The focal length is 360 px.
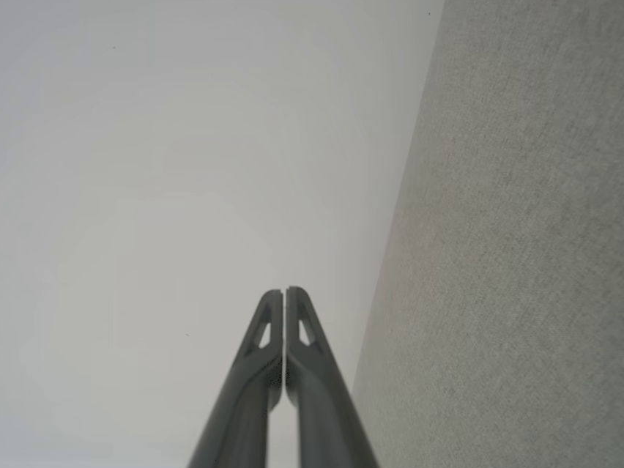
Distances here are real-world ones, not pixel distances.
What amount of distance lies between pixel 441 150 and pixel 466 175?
0.050 m

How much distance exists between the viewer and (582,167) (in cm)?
16.1

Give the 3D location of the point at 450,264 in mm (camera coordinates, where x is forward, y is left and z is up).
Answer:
(268, -98, -22)

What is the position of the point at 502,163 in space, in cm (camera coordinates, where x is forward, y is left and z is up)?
(21.5, -10.7, 4.0)

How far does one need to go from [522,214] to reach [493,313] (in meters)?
0.059

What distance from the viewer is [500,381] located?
209 millimetres

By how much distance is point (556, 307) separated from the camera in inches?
6.80

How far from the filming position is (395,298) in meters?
0.383

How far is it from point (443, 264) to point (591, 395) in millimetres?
131

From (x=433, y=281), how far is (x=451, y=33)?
0.646 feet

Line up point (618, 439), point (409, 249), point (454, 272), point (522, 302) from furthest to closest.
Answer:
point (409, 249), point (454, 272), point (522, 302), point (618, 439)

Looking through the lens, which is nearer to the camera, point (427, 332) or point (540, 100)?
point (540, 100)

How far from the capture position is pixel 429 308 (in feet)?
0.971

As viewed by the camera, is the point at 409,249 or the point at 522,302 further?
the point at 409,249

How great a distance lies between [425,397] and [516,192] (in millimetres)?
181

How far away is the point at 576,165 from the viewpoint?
16.5 cm

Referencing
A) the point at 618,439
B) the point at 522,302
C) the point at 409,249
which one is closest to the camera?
the point at 618,439

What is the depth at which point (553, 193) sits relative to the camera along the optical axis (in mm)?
176

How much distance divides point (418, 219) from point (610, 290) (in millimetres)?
191

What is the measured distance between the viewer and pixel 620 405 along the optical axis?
0.141 meters

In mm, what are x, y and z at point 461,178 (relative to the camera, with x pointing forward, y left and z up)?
(258, -102, 38)

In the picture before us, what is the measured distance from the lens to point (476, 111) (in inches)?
9.66

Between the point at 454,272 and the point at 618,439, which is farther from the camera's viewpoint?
the point at 454,272
